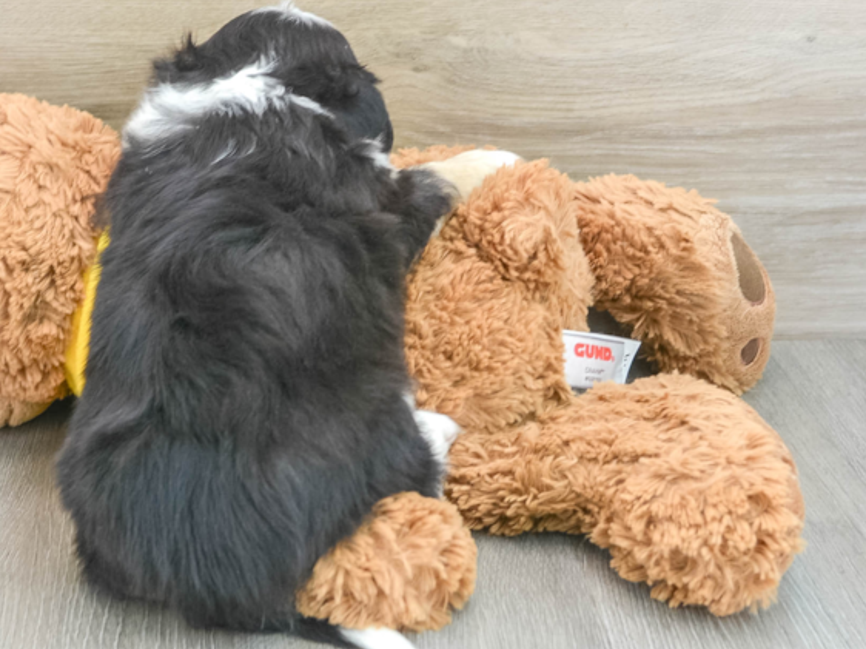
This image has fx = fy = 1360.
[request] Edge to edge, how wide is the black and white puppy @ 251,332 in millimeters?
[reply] Approximately 128 mm
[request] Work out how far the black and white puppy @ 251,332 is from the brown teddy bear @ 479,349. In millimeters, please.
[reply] Approximately 127 mm
